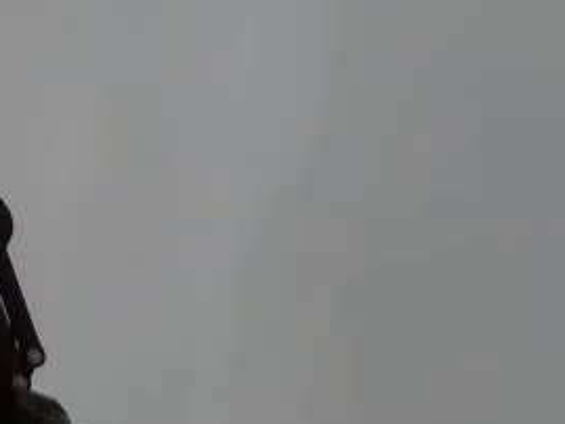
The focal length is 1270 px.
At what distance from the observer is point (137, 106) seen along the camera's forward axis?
61.9 cm

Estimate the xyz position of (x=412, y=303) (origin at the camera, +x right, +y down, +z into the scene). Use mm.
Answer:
(52, 37, 509)

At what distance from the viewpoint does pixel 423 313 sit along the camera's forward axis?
50.6cm

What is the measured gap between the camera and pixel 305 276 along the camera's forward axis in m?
0.550

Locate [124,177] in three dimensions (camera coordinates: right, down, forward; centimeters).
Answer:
(-7.8, -1.7, 63.0)

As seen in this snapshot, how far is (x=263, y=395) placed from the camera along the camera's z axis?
0.572 m

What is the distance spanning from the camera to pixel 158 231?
0.615 m

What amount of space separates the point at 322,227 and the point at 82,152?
0.546ft

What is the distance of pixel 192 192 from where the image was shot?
59.7 cm

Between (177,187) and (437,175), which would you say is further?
(177,187)

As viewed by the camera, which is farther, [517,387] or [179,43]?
[179,43]

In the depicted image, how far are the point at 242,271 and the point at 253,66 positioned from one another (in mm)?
92

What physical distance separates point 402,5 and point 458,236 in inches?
3.66

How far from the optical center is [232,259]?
58.1 cm

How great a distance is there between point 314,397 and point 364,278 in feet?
0.203

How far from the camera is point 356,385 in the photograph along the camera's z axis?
533mm

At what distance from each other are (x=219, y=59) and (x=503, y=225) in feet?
0.546

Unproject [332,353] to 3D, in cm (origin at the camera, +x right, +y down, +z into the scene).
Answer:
(2.2, 6.1, 54.1)

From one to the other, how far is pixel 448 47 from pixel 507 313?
0.104 meters

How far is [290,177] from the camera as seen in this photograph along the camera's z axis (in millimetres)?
553
